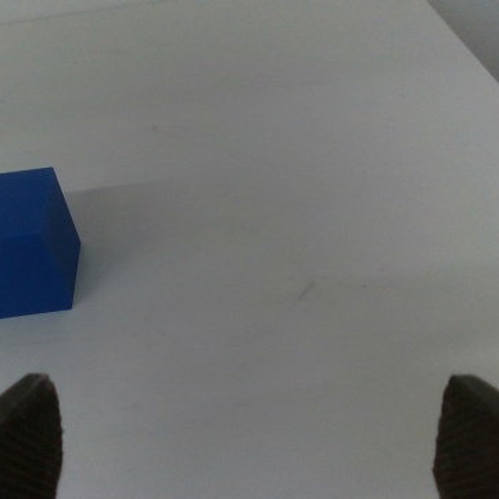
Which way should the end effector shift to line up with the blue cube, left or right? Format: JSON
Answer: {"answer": "left"}
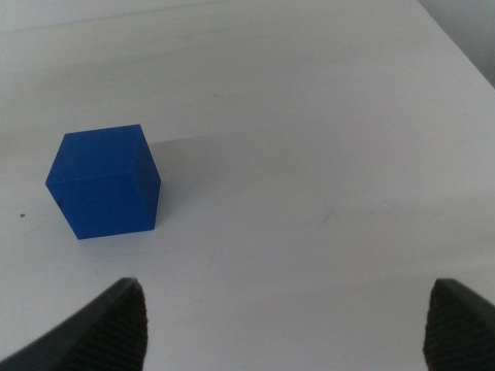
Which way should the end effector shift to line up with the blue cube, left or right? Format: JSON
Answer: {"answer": "left"}
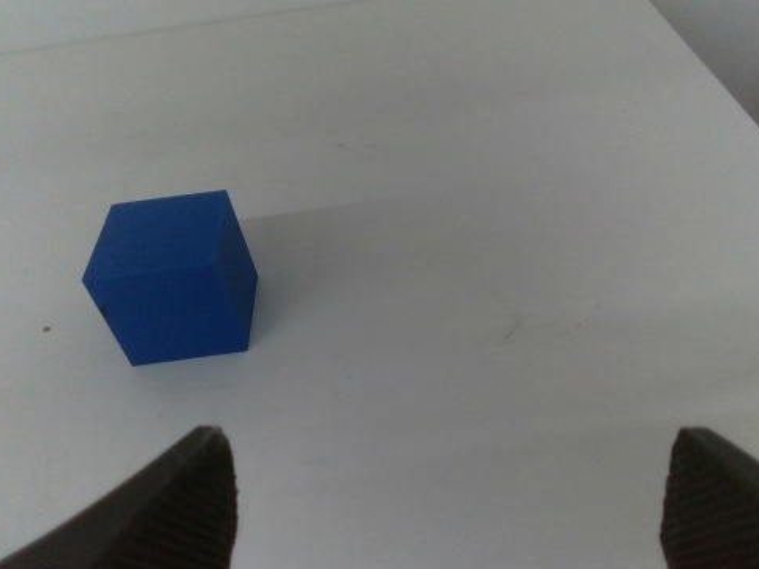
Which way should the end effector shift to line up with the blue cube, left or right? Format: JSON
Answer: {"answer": "left"}
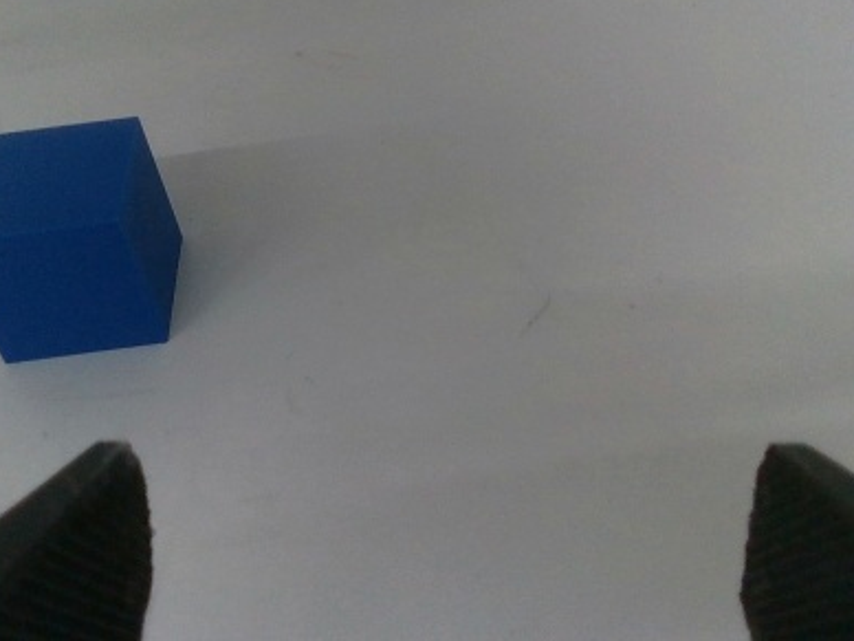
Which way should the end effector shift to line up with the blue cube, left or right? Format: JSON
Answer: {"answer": "left"}
